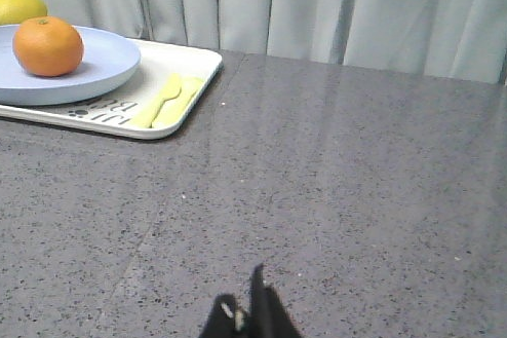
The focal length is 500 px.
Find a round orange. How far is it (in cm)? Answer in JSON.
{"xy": [48, 45], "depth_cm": 55.0}
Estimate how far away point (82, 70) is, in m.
0.618
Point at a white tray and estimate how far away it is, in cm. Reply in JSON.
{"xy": [101, 114], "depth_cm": 52.3}
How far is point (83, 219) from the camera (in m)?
0.375
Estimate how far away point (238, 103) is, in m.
0.587
